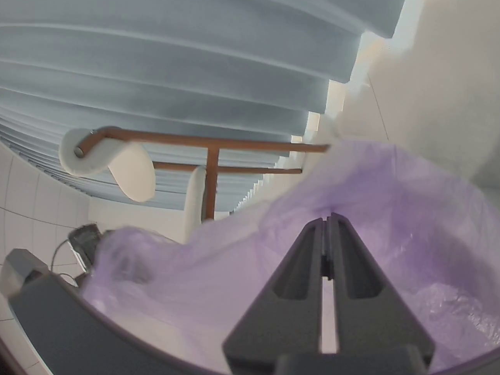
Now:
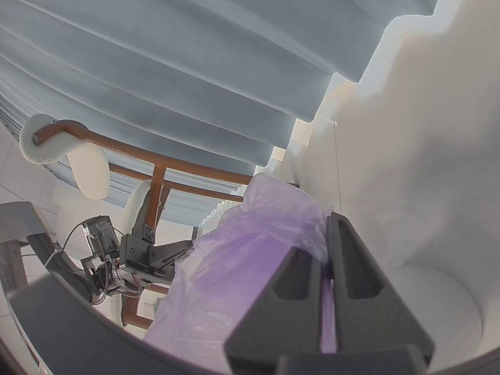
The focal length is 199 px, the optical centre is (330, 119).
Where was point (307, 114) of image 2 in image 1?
[342, 76]
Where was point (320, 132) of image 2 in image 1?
[357, 91]
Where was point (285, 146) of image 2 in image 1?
[322, 111]
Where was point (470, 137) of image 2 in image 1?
out of view
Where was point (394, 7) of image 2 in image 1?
out of view
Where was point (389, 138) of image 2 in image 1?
[430, 83]
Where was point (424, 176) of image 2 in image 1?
[469, 110]
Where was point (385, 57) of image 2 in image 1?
[411, 11]
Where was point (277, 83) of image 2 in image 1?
[312, 50]
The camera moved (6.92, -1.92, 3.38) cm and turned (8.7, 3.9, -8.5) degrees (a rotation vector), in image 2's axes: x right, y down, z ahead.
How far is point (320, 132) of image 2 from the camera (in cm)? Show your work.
In image 1: (357, 91)
Lens distortion: small
With the camera's turn undone = (357, 91) rotated by (-8.7, -3.9, 8.5) degrees = (345, 125)
Parallax in x = 345 - 320 = 25 px
Pixels from centre = 345 - 330 = 15 px
Depth = (focal length * move right - pixels from centre * move ahead) / parallax = (199 * 6.92 - 15 * 3.38) / 25 = (1377.08 - 50.7) / 25 = 1326.38 / 25 = 53.1 cm
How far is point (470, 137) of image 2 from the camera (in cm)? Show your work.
In image 1: out of view, so can't triangulate
Depth by eye ~ 22.8 cm
